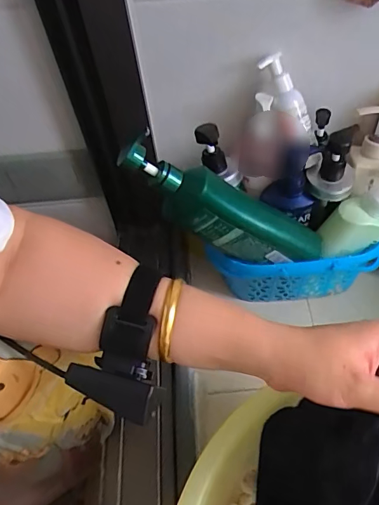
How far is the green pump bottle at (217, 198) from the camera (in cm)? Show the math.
Edge pixels: (125, 148), (316, 259)
Real size ≈ 26.3 cm
Size in pixels = √((316 - 125)² + (259 - 148)²) = 221 px
Focal length ≈ 440 px
Distance from the camera = focal length · real size / size in pixels = 440 · 26.3 / 221 = 52.4 cm
